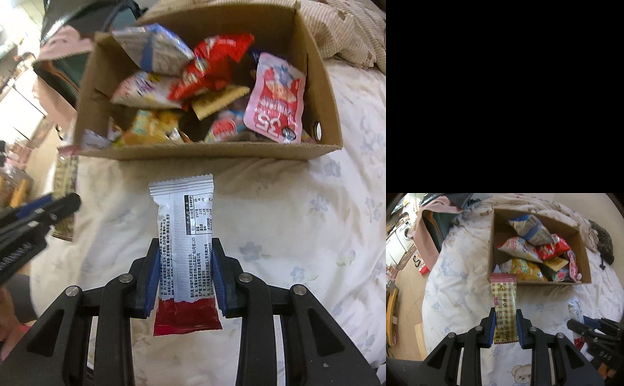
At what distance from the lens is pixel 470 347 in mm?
52

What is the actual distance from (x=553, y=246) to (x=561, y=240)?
0.105 ft

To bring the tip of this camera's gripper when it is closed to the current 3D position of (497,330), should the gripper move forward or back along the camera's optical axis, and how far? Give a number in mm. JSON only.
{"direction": "back", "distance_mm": 21}

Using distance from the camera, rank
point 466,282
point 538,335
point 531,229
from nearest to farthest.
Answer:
point 538,335 → point 531,229 → point 466,282

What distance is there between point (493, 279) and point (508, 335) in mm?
80

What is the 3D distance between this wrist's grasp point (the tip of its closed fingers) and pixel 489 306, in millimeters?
89

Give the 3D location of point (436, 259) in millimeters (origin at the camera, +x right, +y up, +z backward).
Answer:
(-441, 182, -439)

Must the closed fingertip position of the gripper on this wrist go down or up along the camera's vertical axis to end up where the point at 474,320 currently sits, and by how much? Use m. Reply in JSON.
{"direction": "down", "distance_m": 0.037}

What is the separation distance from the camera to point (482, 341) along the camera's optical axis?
6.3 cm

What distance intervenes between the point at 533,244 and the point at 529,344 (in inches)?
9.18

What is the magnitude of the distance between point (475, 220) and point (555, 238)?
52.8cm

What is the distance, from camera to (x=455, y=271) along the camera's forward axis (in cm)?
25.3

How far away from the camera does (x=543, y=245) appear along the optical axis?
0.677 ft

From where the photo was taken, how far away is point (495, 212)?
0.569ft

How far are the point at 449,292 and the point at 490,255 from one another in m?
0.155

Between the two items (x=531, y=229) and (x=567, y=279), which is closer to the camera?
(x=531, y=229)

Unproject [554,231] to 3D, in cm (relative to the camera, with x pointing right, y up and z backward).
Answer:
(15.9, 18.8, -22.7)

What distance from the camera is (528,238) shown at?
19.7 cm

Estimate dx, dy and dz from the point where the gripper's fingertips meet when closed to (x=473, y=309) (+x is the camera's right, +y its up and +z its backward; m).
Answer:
(-0.075, -0.017, -0.070)

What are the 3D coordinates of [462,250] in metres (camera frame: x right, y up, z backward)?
(-0.170, 0.151, -0.311)

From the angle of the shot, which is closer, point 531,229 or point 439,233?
point 531,229

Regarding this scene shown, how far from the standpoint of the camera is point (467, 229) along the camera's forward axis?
1.290 ft

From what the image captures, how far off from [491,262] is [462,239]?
30.5 centimetres

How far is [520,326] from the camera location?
81 mm

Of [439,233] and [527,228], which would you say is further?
[439,233]

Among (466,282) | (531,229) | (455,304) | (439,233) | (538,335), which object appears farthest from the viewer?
(439,233)

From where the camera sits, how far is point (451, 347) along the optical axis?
0.048 metres
